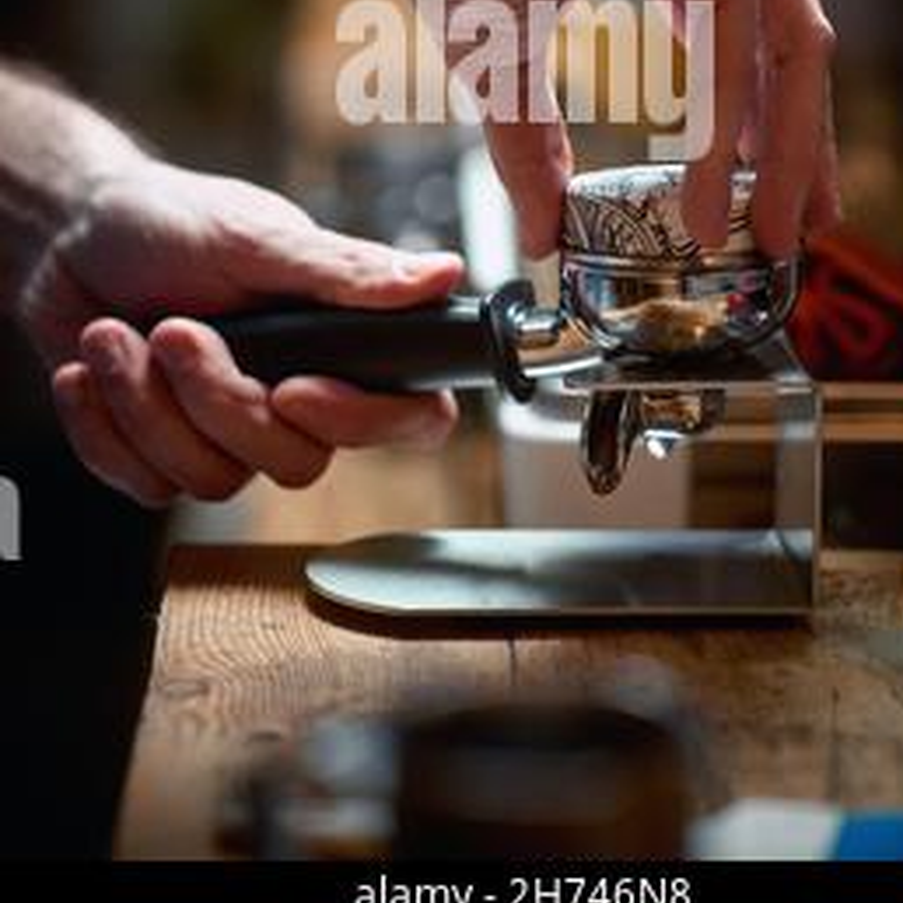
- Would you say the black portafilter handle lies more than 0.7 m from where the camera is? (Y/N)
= Y
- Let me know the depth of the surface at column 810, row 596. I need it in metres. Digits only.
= 1.099
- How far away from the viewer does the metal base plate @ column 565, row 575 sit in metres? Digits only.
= 1.112
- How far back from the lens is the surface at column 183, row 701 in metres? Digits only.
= 1.030
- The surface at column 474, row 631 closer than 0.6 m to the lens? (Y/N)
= N
